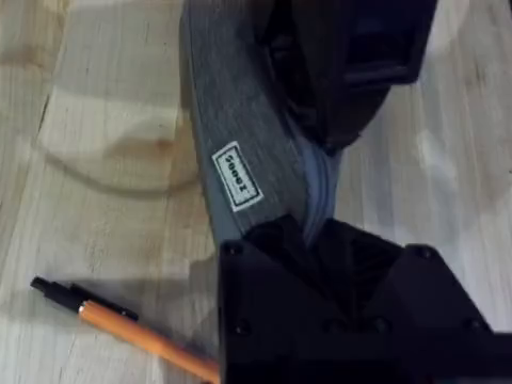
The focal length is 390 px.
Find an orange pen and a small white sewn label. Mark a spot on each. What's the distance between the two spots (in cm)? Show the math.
Orange pen: at (112, 318), depth ~ 22.0 cm
Small white sewn label: at (245, 193), depth ~ 20.4 cm
Offset in the image plane ~ 10.2 cm
Depth offset = 22.0 - 20.4 = 1.6 cm
Straight-line distance = sqrt(offset in the image plane**2 + depth offset**2) = sqrt(10.2**2 + 1.6**2) = 10.3 cm
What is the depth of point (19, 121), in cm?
26.1
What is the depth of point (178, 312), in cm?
23.5
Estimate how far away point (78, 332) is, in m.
0.23
